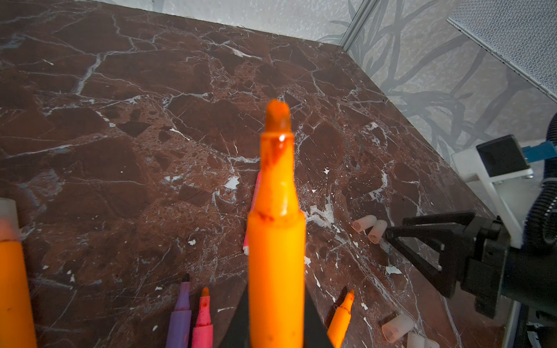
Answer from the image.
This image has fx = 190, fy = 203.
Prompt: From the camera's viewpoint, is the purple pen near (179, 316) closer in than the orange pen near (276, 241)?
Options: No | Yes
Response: No

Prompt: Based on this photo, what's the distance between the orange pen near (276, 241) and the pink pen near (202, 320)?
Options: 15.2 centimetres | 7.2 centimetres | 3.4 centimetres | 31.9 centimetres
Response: 15.2 centimetres

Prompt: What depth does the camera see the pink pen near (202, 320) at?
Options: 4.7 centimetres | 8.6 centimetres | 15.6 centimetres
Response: 15.6 centimetres

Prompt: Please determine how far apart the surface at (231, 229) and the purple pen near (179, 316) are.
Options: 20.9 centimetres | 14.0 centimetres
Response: 14.0 centimetres

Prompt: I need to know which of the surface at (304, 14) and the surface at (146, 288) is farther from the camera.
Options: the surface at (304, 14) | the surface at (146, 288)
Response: the surface at (304, 14)

